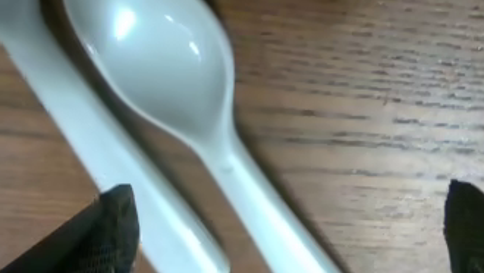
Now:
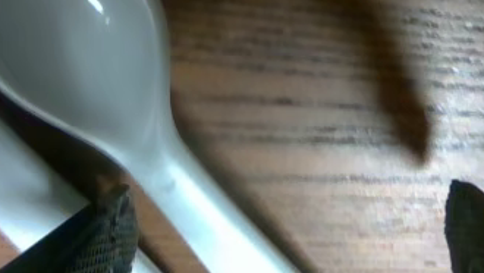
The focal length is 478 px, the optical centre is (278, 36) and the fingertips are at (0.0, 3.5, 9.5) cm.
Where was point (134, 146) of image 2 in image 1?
[206, 141]
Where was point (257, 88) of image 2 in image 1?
[290, 102]
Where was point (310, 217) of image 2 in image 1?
[327, 202]
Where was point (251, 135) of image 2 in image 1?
[285, 137]
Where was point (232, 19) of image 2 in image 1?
[274, 55]
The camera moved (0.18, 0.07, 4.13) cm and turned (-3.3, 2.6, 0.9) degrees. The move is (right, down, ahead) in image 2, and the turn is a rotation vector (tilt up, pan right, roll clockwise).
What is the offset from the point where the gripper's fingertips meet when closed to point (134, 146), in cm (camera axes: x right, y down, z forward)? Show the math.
In image 1: (206, 141)
Lens distortion: small
With the camera's turn undone = (206, 141) rotated by (3.3, -2.6, -0.9) degrees = (186, 114)
Shift in x = 186 - 134 = 52 px
Pixels from centre = 186 - 278 = -92 px
Depth = (focal length * move right - pixels from centre * move ahead) / shift = (478 * 0.18 - (-92) * 4.13) / 52 = (86.04 - (-379.96)) / 52 = 466 / 52 = 9.0 cm
Right of the camera = (x - centre x) * depth / focal length = (134 - 278) * 9.0 / 478 = -2.7 cm
Down from the camera = (y - centre y) * depth / focal length = (146 - 36) * 9.0 / 478 = 2.1 cm
Offset = (right, down, depth) - fingertips = (-2.7, 2.1, 9.0) - (0.0, 3.5, 9.5) = (-2.7, -1.4, -0.5) cm
Would the fingertips close on that exact spot? maybe
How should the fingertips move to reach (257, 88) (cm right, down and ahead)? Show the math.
In image 1: (290, 102)
Lens distortion: small
With the camera's turn undone = (290, 102) rotated by (3.3, -2.6, -0.9) degrees = (269, 74)
Shift in y = 74 - 88 = -14 px
Pixels from centre = 74 - 36 = 38 px
Depth = (focal length * move down - pixels from centre * move ahead) / shift = (478 * 0.07 - 38 * 4.13) / (-14) = (33.46 - 156.94) / (-14) = -123.48 / (-14) = 8.8 cm
Right of the camera = (x - centre x) * depth / focal length = (257 - 278) * 8.8 / 478 = -0.4 cm
Down from the camera = (y - centre y) * depth / focal length = (88 - 36) * 8.8 / 478 = 1.0 cm
Offset = (right, down, depth) - fingertips = (-0.4, 1.0, 8.8) - (0.0, 3.5, 9.5) = (-0.4, -2.5, -0.7) cm
Would the fingertips close on that exact spot? no
